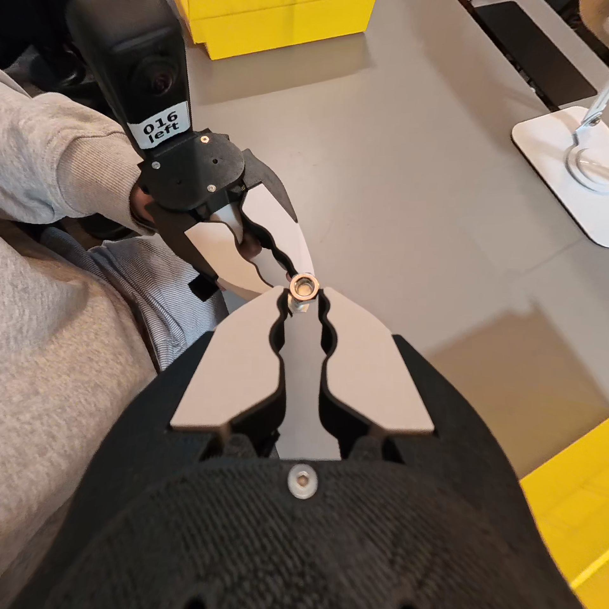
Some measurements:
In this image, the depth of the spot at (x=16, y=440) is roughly 16.9 centimeters.
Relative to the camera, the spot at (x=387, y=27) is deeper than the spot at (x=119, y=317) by 16.0 centimeters.
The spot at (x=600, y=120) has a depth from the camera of 40.9 centimeters.
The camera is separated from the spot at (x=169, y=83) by 13.8 centimeters.
